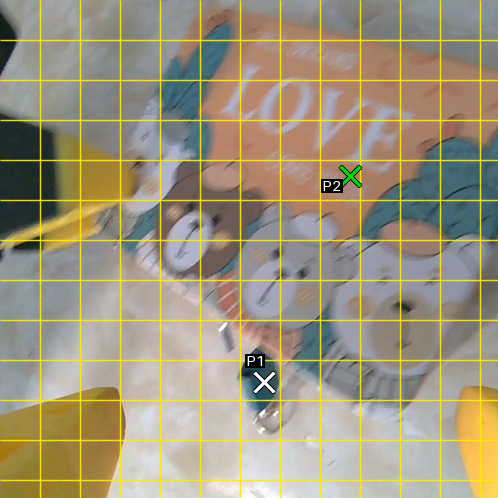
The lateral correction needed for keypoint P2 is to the right.
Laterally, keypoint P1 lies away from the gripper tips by 12 millimeters left.
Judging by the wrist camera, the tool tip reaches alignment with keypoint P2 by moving up.
